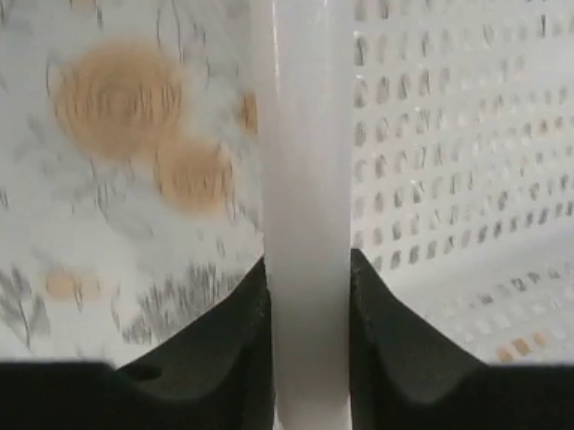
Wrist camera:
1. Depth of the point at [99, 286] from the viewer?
0.246 m.
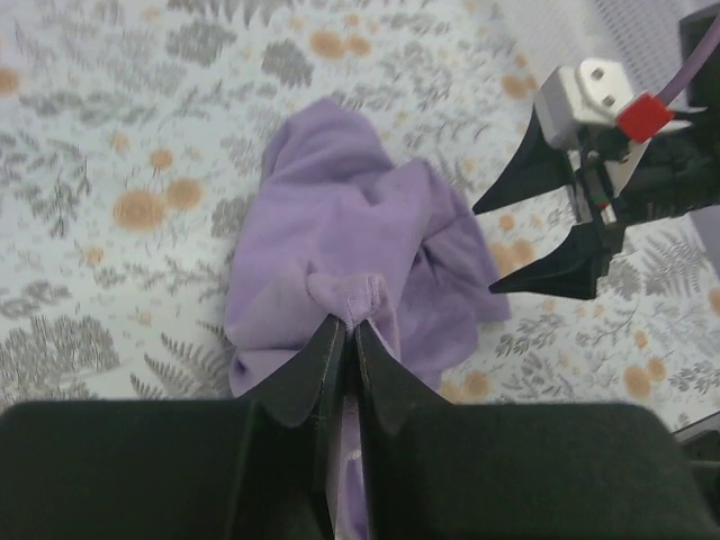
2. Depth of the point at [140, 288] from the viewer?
0.358 m.
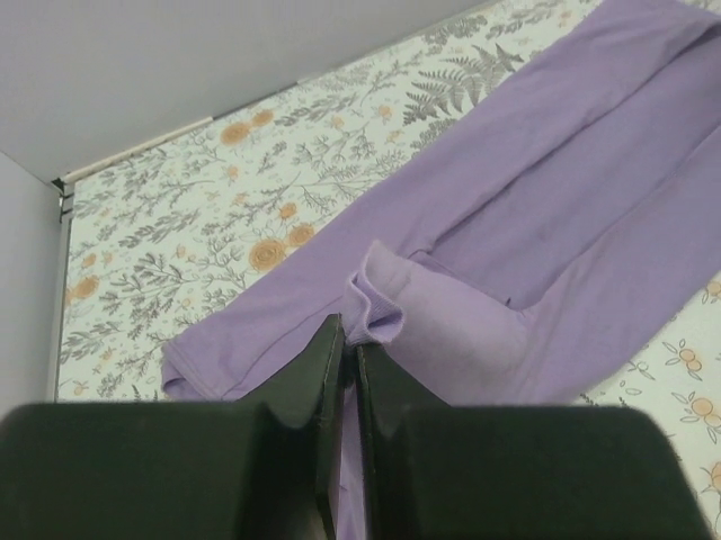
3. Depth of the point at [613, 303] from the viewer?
0.334 m.
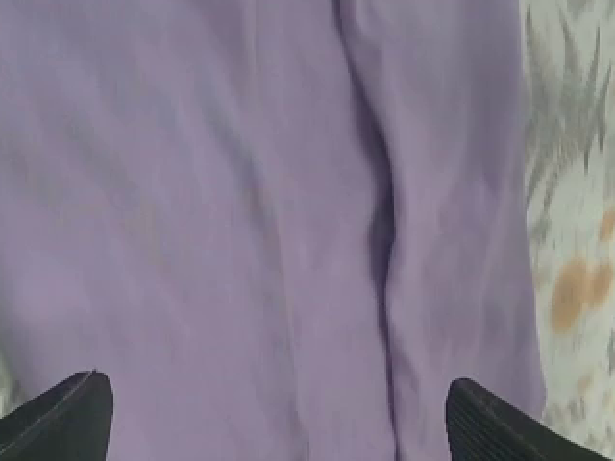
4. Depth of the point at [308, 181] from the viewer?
0.274 m.
